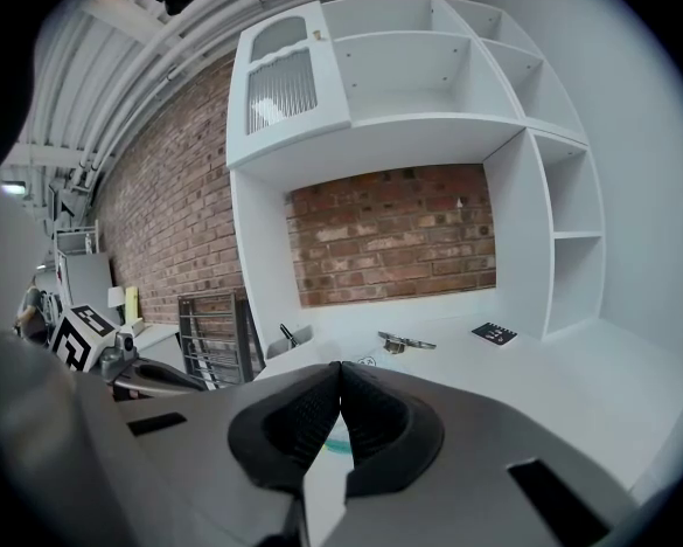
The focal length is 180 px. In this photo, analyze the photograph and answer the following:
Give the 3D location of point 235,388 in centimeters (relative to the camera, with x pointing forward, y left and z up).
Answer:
(6.0, 4.5, -4.8)

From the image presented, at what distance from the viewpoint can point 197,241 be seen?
2.543ft

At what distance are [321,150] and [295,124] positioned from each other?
3.41 inches

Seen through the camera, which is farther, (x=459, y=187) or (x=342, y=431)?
(x=459, y=187)

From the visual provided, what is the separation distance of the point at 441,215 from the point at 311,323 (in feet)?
1.99

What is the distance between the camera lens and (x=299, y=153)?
1.204 feet

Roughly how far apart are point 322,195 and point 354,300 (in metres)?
0.42

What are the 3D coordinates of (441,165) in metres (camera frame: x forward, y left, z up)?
(0.537, -0.365, 0.397)

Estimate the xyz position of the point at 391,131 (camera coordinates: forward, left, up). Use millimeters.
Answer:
(314, -107, 305)

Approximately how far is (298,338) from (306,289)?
28.6cm

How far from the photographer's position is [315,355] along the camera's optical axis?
374 millimetres

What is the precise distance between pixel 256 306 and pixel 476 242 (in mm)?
751

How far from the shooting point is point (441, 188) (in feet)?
1.81

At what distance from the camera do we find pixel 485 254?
554 millimetres

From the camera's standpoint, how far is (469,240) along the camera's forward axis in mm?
559

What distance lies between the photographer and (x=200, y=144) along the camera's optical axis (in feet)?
2.29

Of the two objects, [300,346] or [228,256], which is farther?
[228,256]

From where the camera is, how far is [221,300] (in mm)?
797

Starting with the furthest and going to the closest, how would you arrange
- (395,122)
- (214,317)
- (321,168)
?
(214,317) > (321,168) > (395,122)

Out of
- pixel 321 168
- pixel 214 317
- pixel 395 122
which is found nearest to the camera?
pixel 395 122

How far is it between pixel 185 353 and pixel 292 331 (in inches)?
29.96

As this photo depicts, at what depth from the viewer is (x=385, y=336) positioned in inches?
18.47
